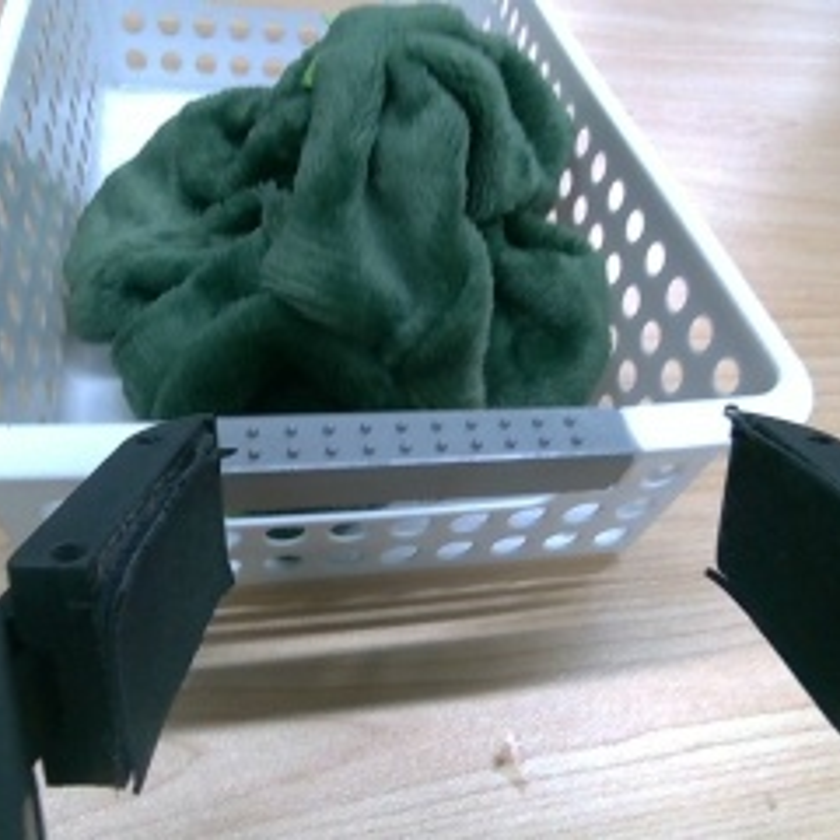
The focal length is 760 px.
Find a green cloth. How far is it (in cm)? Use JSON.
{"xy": [320, 260], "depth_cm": 15.4}
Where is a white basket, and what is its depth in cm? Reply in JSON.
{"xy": [439, 488], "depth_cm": 13.9}
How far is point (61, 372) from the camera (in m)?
0.210
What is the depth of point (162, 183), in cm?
24.3
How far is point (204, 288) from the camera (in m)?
0.195
